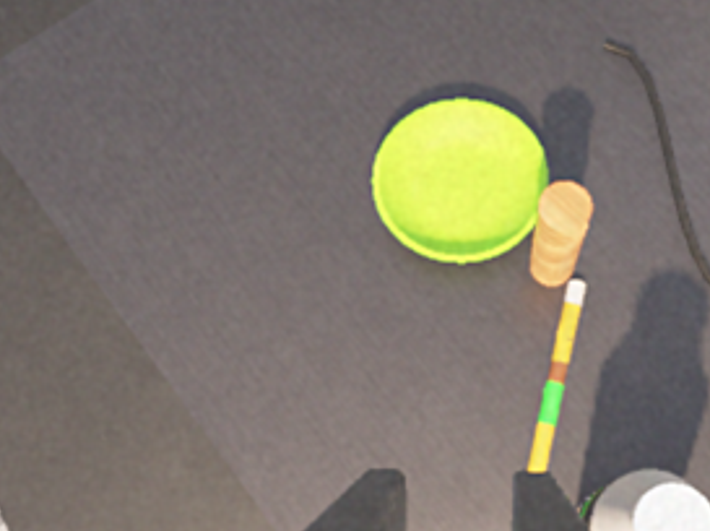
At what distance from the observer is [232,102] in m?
0.550

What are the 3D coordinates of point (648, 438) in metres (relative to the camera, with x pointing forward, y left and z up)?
(0.449, -0.160, -0.095)

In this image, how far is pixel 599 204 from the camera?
0.496 m

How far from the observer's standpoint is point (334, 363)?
48.8cm

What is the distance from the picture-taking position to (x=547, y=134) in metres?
0.515

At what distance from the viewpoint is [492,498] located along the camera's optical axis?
0.451 meters

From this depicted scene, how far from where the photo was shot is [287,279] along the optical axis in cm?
50.8

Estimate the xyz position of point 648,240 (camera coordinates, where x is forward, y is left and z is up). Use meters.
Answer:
(0.484, -0.171, 0.014)

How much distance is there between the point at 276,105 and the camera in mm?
546

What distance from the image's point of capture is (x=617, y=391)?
1.507 feet
